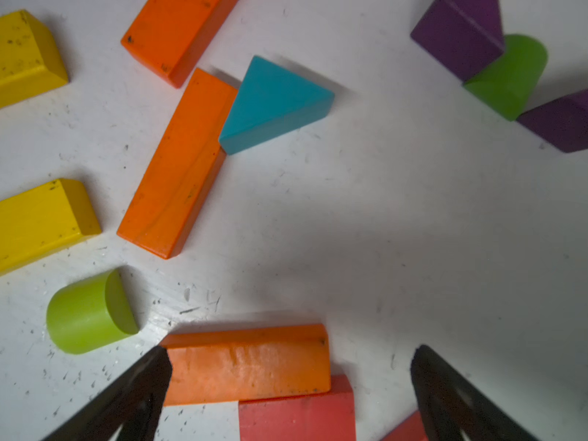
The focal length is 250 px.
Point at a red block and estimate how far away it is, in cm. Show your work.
Location: (295, 416)
Opposite edges: (238, 407), (354, 407)
Apparent span = 354 − 238 = 116 px
Physical span ≈ 6.1 cm
Depth = focal length × physical span / apparent span = 250 × 6.1 / 116 = 13.1 cm
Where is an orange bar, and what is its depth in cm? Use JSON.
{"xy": [244, 366], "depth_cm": 12.9}
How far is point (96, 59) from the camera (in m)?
0.136
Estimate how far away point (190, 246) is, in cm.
14.0
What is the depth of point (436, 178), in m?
0.146
